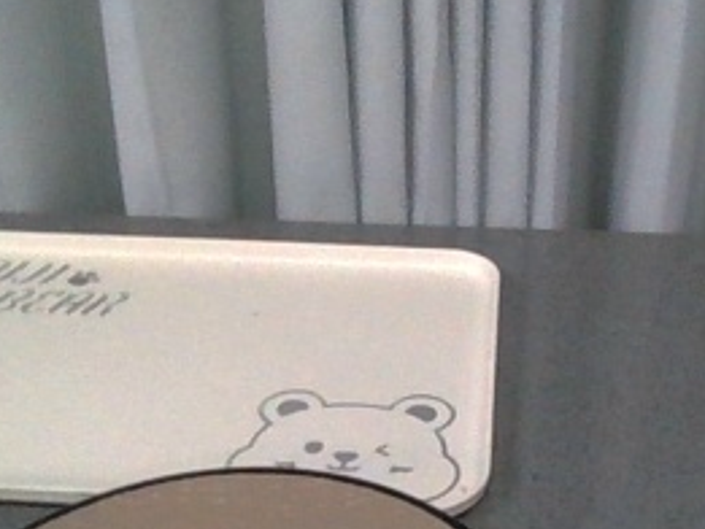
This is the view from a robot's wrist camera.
Measured from the camera, point (592, 44) sits behind the tray @ (136, 365) by 105 mm.
As for point (538, 36) and point (106, 460), the farther away is point (538, 36).
Looking through the camera, point (82, 160) is about 811 mm away.
Judging by eye, point (187, 495) is 434 mm from the camera.
